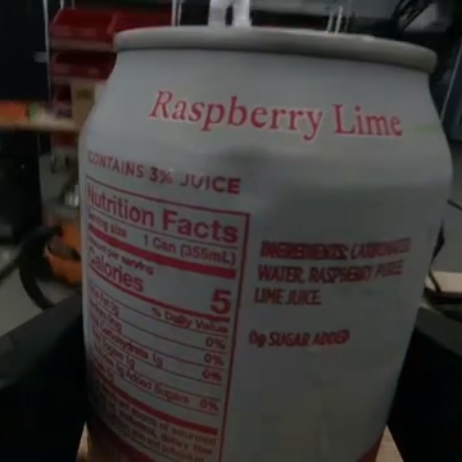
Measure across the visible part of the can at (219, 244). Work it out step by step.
Physical span ≈ 5.5 cm
Edges: (84, 243), (433, 246)
Apparent span = √((433 − 84)² + (246 − 243)²) = 349 px
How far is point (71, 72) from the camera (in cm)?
360.7
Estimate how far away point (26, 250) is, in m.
1.98
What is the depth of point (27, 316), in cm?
194.1
